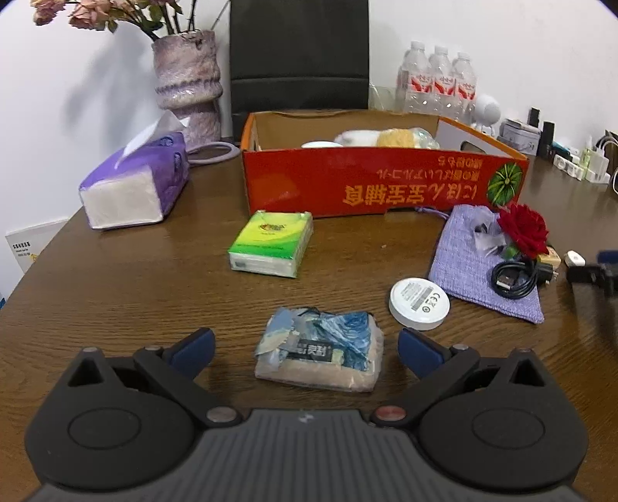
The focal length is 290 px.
How far back from the lens is point (314, 157)?
1: 11.0 centimetres
2: 22.9 centimetres
=> 2
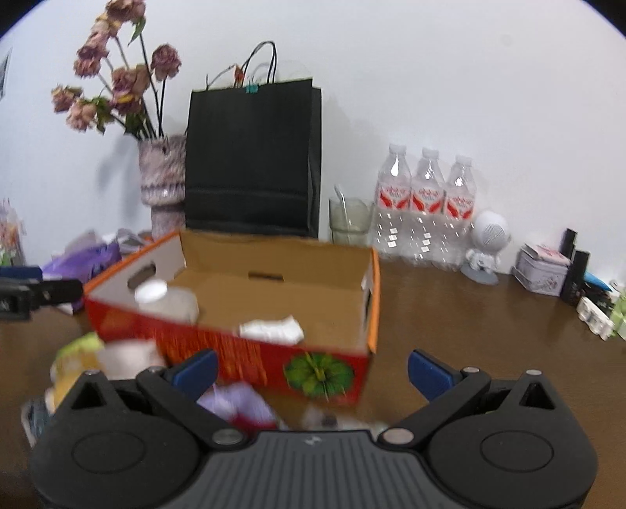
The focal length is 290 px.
How far back from the lens is point (88, 123)?
1: 38.5 centimetres
2: 75.3 centimetres
3: 19.6 centimetres
=> 1
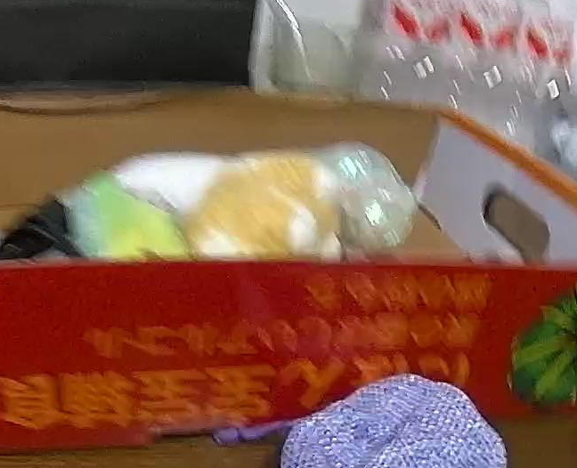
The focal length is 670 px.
How far back from the lens is point (570, 200)?
1: 13.5 centimetres
2: 29.1 centimetres
3: 136.2 centimetres
4: 63.0 centimetres
=> 2
